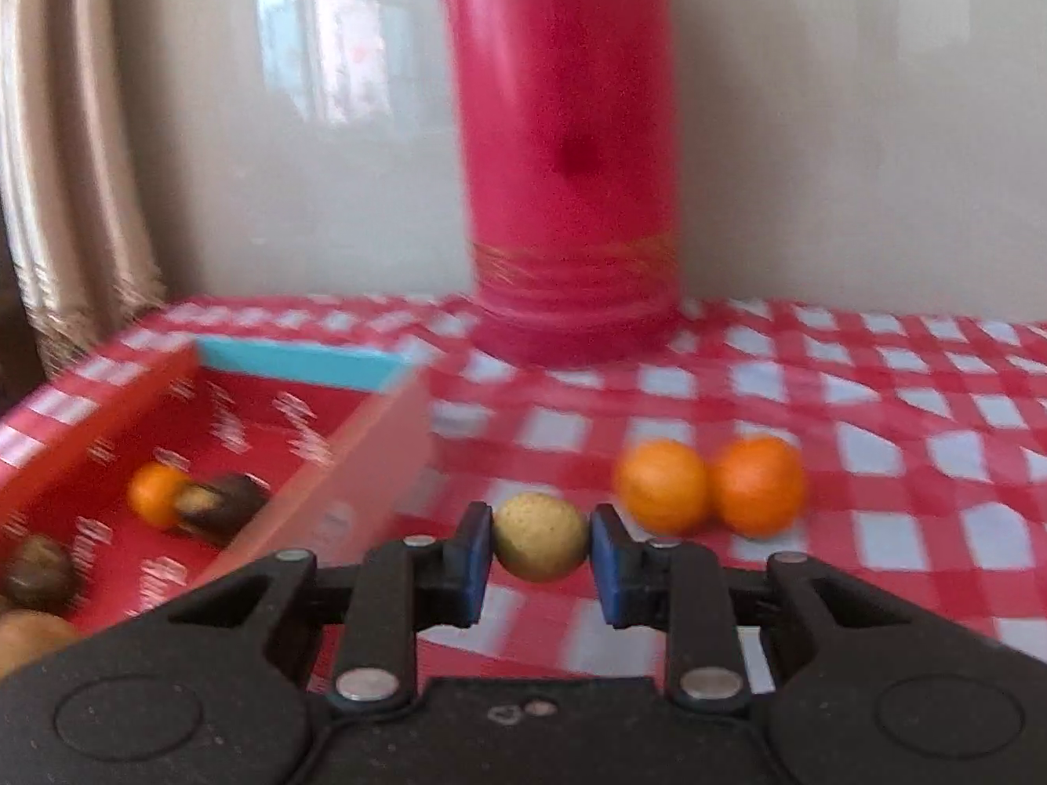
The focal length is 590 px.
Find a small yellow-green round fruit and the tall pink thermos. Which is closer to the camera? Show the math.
Small yellow-green round fruit: at (541, 536), depth ≈ 11.8 cm
Tall pink thermos: at (565, 122), depth ≈ 26.3 cm
Comparison: 11.8 < 26.3
Answer: small yellow-green round fruit
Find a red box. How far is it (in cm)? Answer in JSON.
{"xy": [392, 444], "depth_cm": 22.6}
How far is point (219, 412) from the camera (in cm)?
30.4
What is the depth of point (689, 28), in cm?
35.1
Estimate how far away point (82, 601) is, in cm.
18.1
